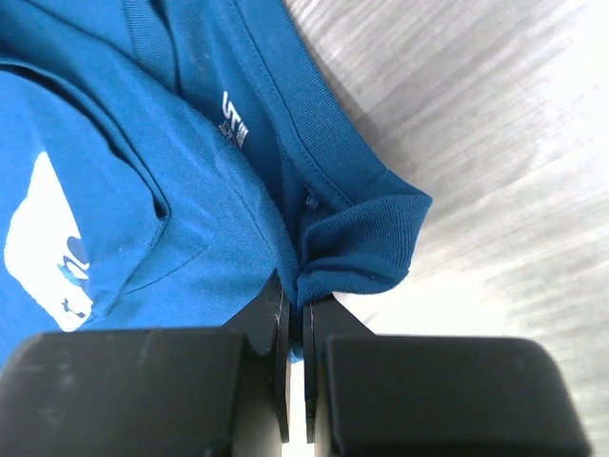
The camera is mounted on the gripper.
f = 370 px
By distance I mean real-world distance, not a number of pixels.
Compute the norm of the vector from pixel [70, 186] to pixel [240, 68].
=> 13.5 cm
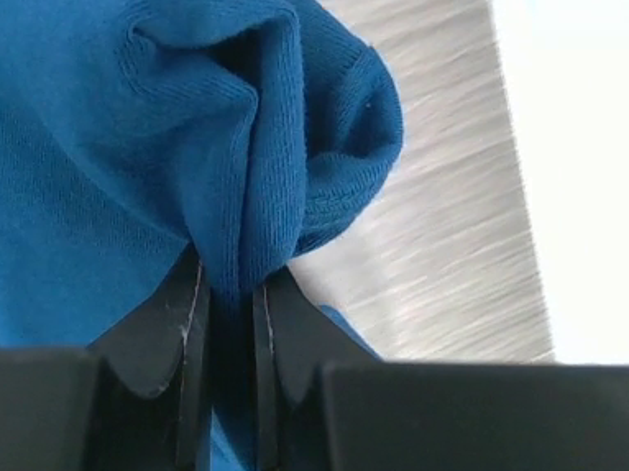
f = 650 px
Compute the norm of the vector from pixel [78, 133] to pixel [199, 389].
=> 7.0 cm
